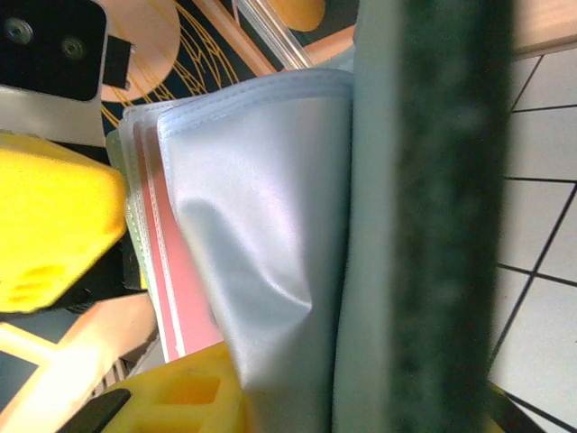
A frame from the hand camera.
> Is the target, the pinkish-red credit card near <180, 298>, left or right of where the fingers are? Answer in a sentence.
The pinkish-red credit card near <180, 298> is positioned to the gripper's left.
